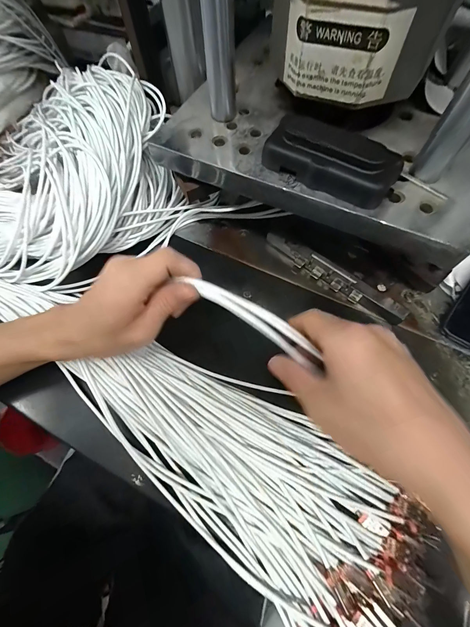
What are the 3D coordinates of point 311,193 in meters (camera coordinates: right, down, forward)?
(0.062, -0.097, 0.228)

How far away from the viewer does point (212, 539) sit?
0.23 m

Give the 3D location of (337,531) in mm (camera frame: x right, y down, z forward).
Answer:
(82, 175, 226)

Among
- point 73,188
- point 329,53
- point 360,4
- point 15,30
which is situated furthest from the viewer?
point 15,30

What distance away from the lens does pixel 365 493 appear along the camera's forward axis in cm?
22.9

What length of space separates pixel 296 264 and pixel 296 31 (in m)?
0.20

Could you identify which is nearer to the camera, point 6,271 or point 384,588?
point 384,588

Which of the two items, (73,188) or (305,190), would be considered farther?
(73,188)

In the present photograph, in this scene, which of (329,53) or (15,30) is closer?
(329,53)

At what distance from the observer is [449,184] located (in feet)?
0.74

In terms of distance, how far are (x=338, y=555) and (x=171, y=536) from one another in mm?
259

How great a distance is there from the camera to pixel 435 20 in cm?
18.0

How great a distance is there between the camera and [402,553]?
0.694ft

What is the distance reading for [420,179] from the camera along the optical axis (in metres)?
0.23

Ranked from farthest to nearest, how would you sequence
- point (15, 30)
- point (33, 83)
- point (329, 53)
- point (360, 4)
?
point (33, 83) > point (15, 30) > point (329, 53) > point (360, 4)

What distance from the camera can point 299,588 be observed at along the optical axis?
0.21 m

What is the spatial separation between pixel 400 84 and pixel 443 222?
4.24 inches

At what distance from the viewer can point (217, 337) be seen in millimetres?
355

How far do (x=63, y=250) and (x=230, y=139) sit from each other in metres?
0.21

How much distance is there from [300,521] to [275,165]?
0.957 feet

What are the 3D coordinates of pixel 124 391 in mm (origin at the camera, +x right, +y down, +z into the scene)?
(-106, 75, 271)

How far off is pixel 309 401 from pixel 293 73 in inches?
9.70

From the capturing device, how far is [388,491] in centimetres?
22.8
